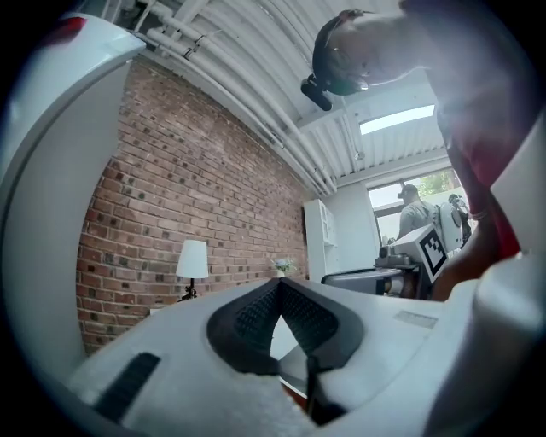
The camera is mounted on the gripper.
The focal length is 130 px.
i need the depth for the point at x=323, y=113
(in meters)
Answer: 1.405 meters
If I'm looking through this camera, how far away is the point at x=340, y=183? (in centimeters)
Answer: 284.5 centimeters
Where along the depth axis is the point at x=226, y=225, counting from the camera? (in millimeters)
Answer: 932 millimeters
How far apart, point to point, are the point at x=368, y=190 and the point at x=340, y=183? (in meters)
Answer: 0.754 meters
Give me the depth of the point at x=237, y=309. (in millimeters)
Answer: 65 millimeters
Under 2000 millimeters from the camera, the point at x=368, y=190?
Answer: no
